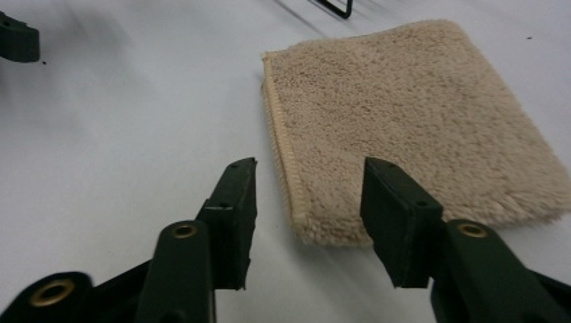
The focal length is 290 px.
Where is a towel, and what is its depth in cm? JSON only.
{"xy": [404, 115], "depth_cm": 15.7}
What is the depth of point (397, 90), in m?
0.165
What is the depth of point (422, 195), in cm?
7.5
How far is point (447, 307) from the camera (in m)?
0.063
